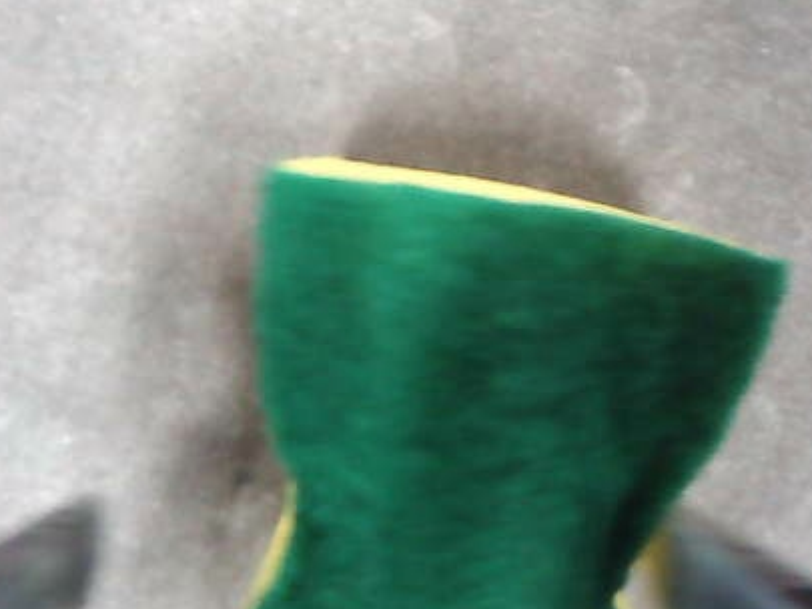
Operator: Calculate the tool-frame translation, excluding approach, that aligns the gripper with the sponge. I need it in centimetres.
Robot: right: 1.6cm / up: 2.9cm
